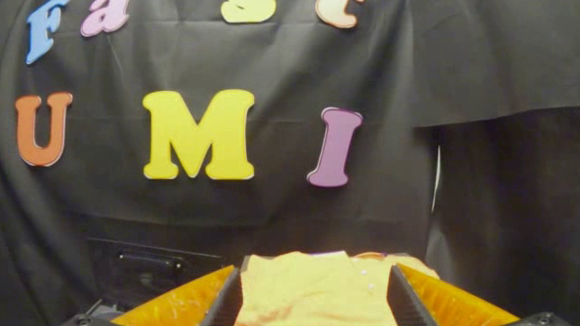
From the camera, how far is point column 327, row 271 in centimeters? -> 46.2 centimeters
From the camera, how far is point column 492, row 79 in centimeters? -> 57.4 centimeters
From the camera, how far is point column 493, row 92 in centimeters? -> 57.5 centimeters
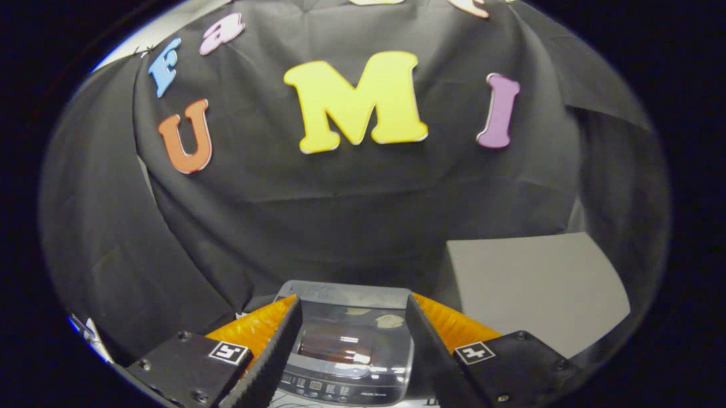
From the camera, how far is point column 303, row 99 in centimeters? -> 51.0 centimeters
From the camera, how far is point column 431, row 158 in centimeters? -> 60.0 centimeters
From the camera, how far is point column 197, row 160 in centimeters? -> 65.9 centimeters
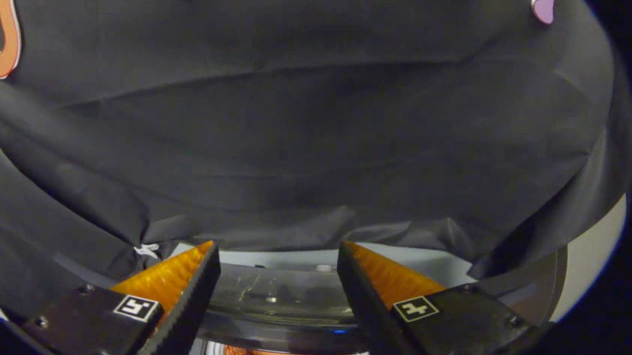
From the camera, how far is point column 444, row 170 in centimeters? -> 62.3 centimeters
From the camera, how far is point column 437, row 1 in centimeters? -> 19.7 centimeters
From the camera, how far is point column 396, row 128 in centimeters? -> 44.8 centimeters
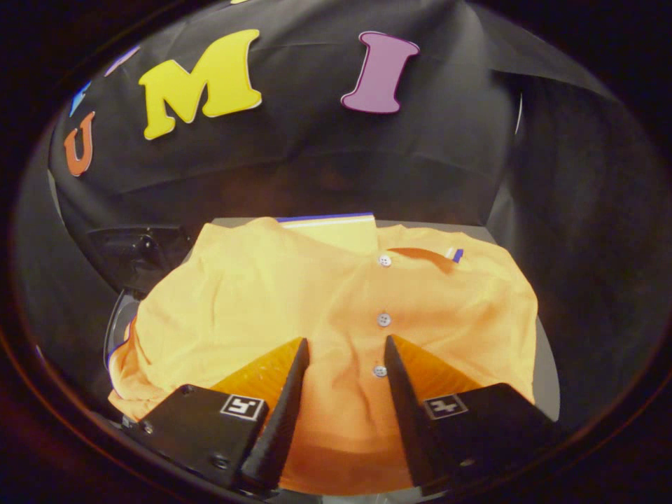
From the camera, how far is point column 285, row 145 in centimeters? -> 50.5 centimeters
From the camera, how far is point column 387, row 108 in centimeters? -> 42.9 centimeters
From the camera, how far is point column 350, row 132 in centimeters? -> 49.0 centimeters
